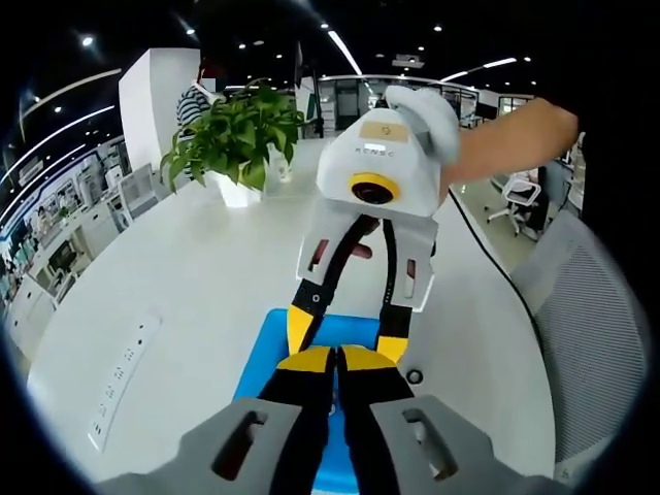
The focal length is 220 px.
(1) Checking: how far is the point at (232, 243) from my camera right now? A rough figure will do.
Solution: 423 mm
(2) Checking: how far is the point at (278, 252) from my camera right now? A rough figure will do.
Solution: 391 mm
(3) Checking: how far is the point at (306, 161) from my camera right now? A rough figure will do.
Solution: 945 mm
(4) Checking: how far is the point at (486, 118) from my camera right now? A rough figure will do.
Solution: 3169 mm
(5) Checking: how far is the point at (452, 86) from my camera right now? A rough figure will do.
Solution: 3866 mm
